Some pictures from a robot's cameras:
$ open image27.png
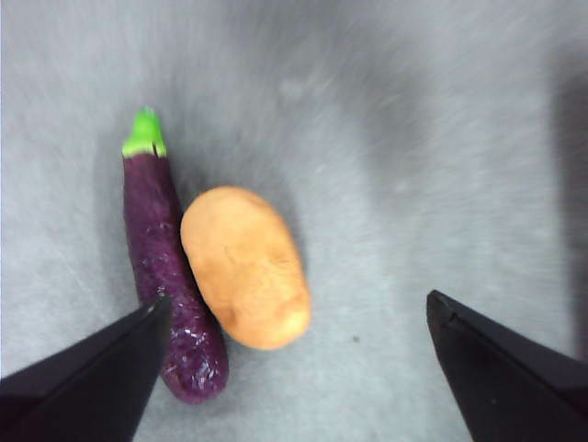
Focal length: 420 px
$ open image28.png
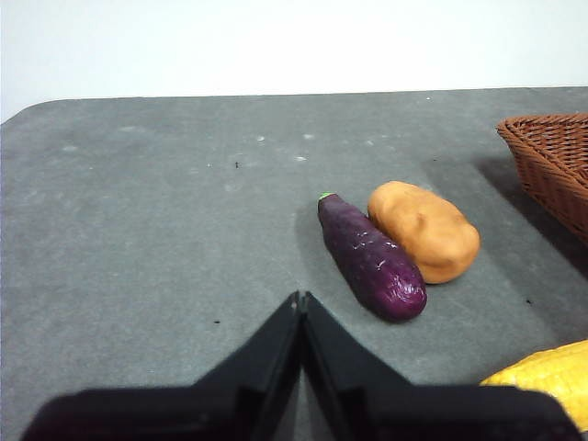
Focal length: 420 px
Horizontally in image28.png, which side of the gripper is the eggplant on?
right
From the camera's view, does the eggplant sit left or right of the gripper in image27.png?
left
